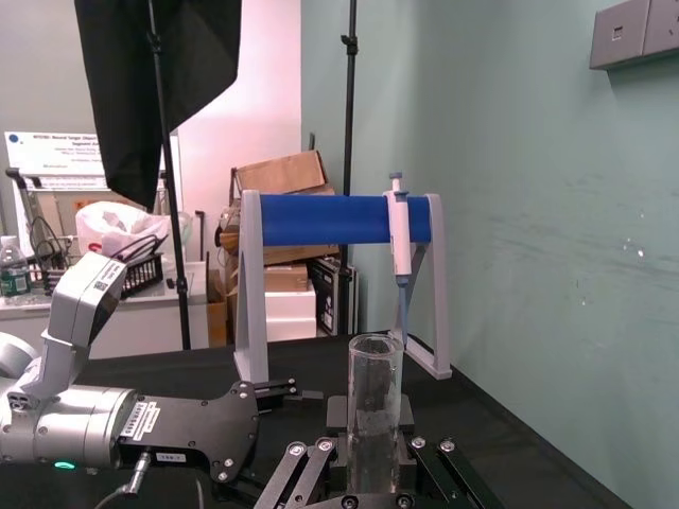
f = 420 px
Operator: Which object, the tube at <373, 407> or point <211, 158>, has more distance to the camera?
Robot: Point <211, 158>.
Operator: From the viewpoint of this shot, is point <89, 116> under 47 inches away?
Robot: Nope.
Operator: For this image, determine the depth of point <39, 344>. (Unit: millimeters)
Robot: 1064 millimeters.
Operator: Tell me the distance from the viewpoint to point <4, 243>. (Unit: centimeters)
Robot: 109.6 centimeters.
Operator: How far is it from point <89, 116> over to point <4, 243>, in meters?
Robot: 1.618 meters.
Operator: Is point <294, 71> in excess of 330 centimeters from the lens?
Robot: Nope.
